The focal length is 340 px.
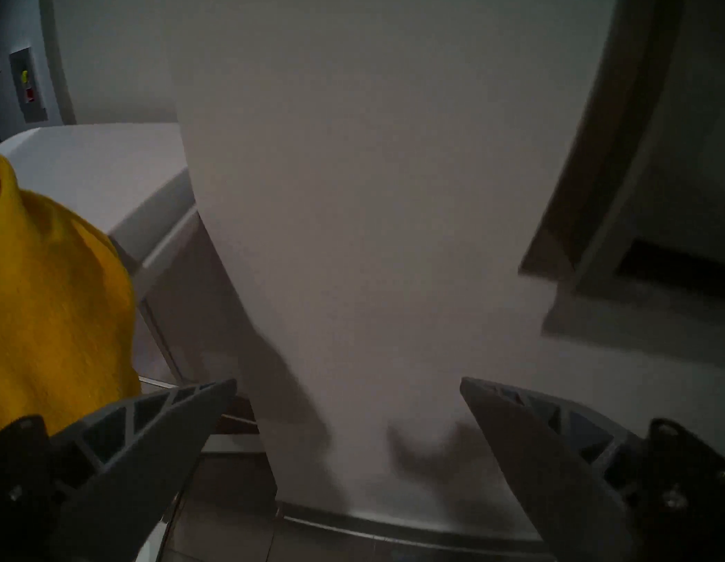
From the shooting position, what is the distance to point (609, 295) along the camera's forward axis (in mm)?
220

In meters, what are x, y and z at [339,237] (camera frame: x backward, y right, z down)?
(-0.284, -0.018, -0.037)

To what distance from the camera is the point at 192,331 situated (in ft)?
2.911

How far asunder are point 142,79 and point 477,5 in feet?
1.721

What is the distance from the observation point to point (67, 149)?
376 mm

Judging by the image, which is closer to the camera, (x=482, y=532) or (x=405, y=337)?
(x=405, y=337)

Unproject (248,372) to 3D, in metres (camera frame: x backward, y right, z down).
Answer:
(-0.454, -0.158, 0.128)

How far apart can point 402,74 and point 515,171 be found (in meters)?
0.098

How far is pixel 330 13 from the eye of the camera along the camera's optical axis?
18.2cm

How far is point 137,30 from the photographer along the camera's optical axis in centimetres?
40.8

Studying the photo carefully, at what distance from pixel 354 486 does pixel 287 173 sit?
66.3 cm

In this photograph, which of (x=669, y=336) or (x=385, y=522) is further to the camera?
(x=385, y=522)

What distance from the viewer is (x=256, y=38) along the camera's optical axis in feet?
0.642

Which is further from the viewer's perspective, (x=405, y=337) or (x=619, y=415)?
(x=619, y=415)

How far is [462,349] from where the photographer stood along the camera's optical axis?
1.152ft

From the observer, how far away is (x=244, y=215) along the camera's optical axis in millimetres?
285

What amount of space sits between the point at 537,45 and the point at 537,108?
1.47 inches
